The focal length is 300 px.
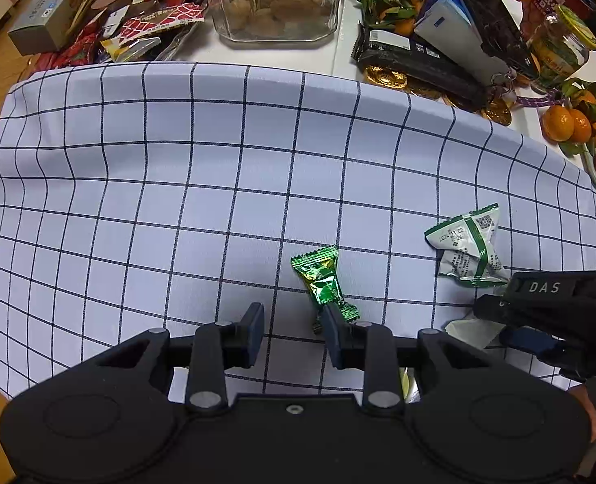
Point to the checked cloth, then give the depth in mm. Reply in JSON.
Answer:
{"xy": [195, 185], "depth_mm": 230}

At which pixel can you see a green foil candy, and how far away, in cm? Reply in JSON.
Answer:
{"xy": [324, 286], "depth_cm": 20.4}

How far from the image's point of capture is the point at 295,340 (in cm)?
21.2

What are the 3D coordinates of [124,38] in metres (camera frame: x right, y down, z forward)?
(-0.166, -0.195, 0.206)

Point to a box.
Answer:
[49,15]

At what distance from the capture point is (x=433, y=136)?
220mm

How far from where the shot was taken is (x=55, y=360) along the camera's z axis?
0.656 feet

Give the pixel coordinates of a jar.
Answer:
(564, 47)

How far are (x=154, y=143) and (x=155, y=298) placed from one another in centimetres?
12.6

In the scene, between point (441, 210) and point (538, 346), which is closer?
point (538, 346)

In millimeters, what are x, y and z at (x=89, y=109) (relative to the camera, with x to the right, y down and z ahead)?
(-175, -111, 192)

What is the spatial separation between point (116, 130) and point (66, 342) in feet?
0.634

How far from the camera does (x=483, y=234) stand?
19.6cm

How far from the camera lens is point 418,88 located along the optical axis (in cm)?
23.6

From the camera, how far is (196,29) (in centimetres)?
26.4

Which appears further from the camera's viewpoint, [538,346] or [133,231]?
[133,231]

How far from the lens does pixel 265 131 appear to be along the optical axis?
22.3 centimetres

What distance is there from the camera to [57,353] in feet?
0.661

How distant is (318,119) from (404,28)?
5.77 inches

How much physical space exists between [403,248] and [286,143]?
0.401ft
